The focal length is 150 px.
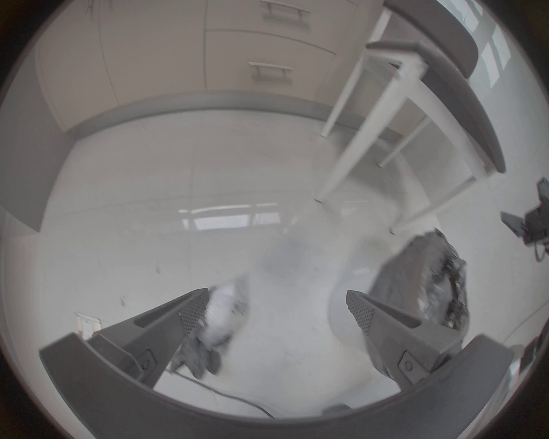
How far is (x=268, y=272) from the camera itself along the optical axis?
1.105ft

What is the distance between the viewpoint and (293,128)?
1.935 feet

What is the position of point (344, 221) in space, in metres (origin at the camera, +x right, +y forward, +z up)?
(0.223, 0.447, -0.005)

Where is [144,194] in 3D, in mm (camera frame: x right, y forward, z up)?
(-370, 337, 70)

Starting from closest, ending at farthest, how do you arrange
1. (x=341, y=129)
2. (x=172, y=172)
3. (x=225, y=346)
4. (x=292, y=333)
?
(x=225, y=346), (x=292, y=333), (x=172, y=172), (x=341, y=129)

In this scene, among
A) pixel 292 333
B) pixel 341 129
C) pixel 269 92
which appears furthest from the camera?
pixel 341 129

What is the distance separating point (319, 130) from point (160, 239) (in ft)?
2.499

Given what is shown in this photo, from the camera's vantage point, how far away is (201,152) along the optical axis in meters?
0.435

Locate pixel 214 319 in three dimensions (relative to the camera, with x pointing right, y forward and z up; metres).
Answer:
(-0.103, 0.214, -0.171)

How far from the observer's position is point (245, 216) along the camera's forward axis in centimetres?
38.1

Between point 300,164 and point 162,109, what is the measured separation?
660 mm

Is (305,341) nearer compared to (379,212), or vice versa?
(305,341)

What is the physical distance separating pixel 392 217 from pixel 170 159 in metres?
0.857

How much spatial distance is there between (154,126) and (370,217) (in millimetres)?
928

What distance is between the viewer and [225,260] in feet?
1.071

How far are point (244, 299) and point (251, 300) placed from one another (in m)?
0.016

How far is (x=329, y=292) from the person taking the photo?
345mm

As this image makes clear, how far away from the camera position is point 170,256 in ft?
0.978

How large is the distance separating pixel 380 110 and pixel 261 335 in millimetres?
498

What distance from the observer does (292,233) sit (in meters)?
0.390

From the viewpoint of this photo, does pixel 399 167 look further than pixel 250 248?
Yes

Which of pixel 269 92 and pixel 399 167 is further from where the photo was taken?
pixel 399 167

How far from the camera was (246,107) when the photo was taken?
57.8cm
